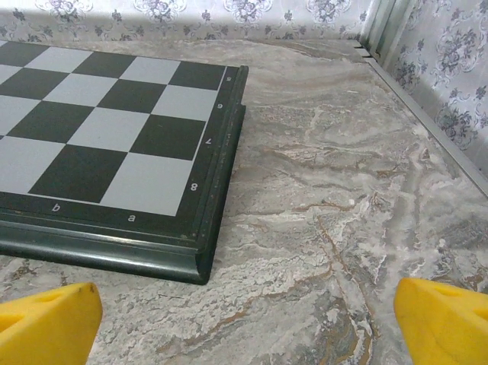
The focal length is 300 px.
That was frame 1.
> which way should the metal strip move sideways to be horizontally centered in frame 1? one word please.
left
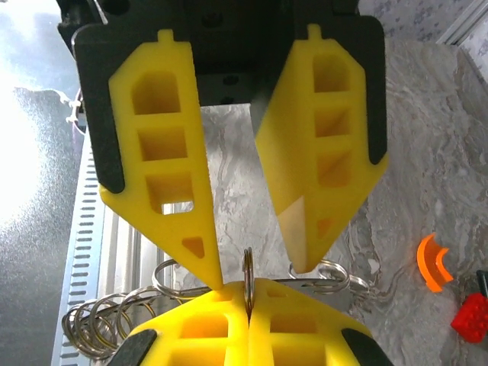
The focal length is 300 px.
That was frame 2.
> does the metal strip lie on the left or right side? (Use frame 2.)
left
